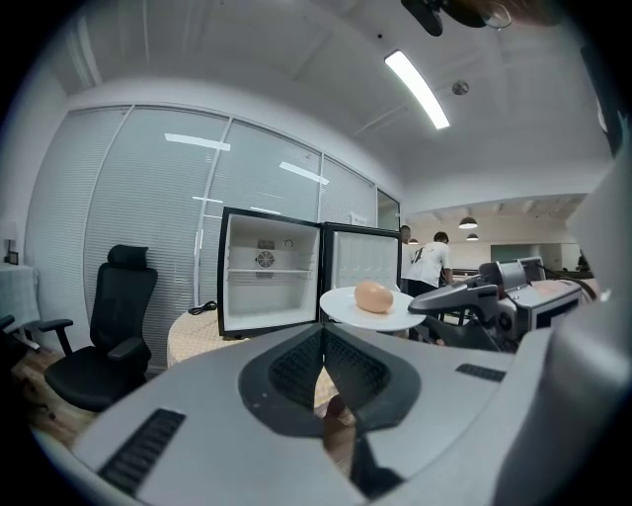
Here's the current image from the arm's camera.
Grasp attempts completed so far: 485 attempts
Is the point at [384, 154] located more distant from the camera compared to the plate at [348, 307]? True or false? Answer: true
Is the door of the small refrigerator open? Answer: Yes, the door of the small refrigerator is open.
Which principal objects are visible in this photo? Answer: Mini refrigerator, plate, egg-shaped object, office chair, table, gripper, ceiling lights
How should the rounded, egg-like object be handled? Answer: Grip it gently and avoid squeezing.
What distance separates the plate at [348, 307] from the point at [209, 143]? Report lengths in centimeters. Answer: From the plate at [348, 307] to the point at [209, 143] it is 161.6cm.
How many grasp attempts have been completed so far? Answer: 485 attempts
